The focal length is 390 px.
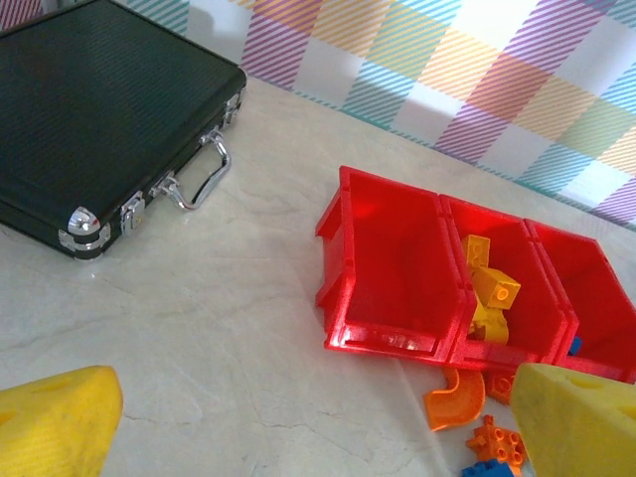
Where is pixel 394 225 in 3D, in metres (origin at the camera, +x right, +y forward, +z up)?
(0.096, 0.458, 0.017)

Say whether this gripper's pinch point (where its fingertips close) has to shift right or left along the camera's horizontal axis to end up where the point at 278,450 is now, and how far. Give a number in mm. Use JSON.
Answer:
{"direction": "left", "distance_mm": 27}

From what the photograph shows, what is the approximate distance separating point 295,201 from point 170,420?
0.267m

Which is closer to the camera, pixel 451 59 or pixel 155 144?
pixel 155 144

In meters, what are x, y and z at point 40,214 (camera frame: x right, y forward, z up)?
(-0.202, 0.286, 0.019)

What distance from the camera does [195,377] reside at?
309 millimetres

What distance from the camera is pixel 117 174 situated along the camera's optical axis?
12.61 inches

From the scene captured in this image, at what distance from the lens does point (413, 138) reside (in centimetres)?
67.1

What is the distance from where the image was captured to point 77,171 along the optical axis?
30.7cm

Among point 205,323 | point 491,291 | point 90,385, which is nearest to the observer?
point 90,385

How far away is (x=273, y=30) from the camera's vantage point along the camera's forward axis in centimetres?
56.1

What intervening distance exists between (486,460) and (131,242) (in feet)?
1.218

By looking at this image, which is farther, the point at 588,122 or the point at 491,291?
the point at 588,122

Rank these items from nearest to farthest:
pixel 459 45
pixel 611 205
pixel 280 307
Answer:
pixel 280 307
pixel 459 45
pixel 611 205

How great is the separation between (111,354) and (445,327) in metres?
0.283

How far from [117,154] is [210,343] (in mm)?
179

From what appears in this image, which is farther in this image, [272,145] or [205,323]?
[272,145]

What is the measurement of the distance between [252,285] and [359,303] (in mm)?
111

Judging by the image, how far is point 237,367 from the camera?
0.325 meters

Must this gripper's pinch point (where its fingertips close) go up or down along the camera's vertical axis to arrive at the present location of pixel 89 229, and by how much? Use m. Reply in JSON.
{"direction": "up", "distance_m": 0.043}

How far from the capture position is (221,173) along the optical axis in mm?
438

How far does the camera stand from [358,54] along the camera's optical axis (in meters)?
0.575

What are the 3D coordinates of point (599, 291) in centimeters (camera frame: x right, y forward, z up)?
(35.1, 47.2, -6.3)

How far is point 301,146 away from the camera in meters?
0.530

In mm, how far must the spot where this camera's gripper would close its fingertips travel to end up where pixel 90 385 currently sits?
49

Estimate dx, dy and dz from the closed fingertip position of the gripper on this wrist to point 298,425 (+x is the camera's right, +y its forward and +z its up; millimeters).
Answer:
(-12, 221, -115)

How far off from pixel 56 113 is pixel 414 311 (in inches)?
15.16
